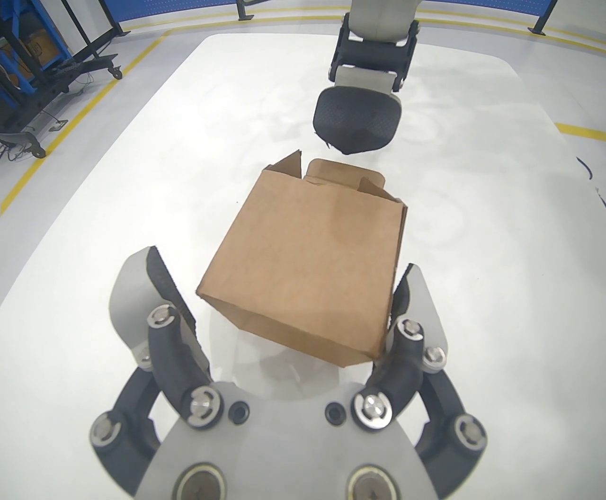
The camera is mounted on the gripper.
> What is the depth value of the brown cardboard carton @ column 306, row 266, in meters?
~0.099 meters
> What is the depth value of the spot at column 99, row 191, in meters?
~0.244 meters
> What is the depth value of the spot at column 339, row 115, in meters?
~0.152 meters
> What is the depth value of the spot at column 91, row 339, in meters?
~0.167 meters
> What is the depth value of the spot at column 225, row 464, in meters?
~0.048 meters
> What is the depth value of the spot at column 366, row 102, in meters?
~0.146 meters
